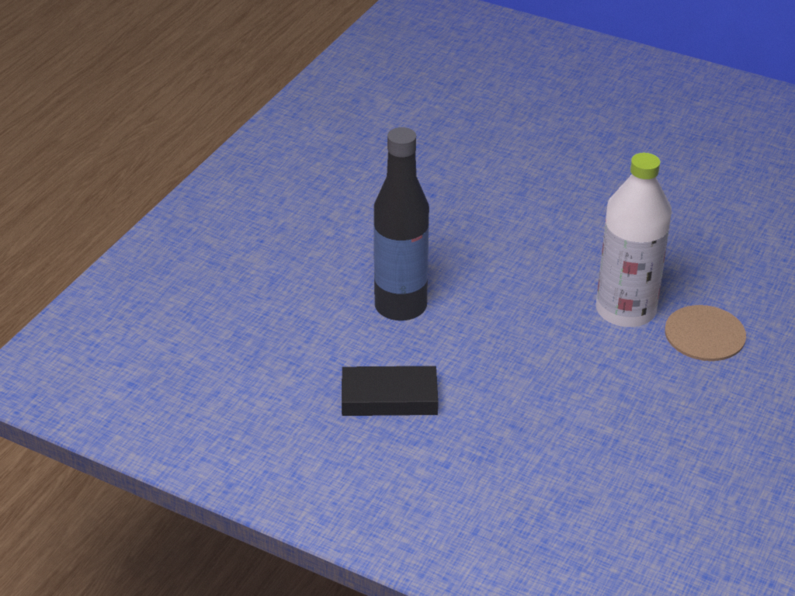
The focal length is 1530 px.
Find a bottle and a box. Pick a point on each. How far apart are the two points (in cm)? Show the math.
Bottle: at (400, 233), depth ≈ 163.6 cm
Box: at (389, 390), depth ≈ 160.1 cm
Gap in the image plane ≈ 16.6 cm
Depth gap = 163.6 − 160.1 = 3.5 cm
Total distance = √(gap in the image plane² + depth gap²) = √(16.6² + 3.5²) = 17.0 cm
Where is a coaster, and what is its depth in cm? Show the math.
Location: (705, 333)
Edge pixels: (664, 332), (745, 332)
Size in the image = 745 − 664 = 81 px
Actual size ≈ 9.0 cm
Distance = focal length × actual size ÷ size in the image = 1530 × 9.0 ÷ 81 = 170.0 cm
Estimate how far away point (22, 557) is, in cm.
224.3
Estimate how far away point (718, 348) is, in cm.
167.7
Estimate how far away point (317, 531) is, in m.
1.483
